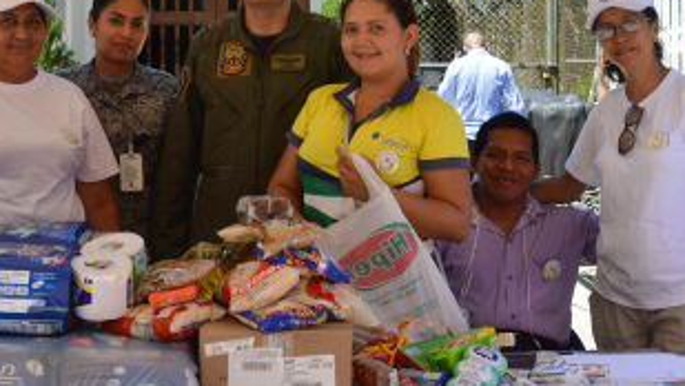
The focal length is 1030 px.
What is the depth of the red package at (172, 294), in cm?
228.7
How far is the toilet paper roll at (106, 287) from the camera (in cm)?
226.2
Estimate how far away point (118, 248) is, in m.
2.40
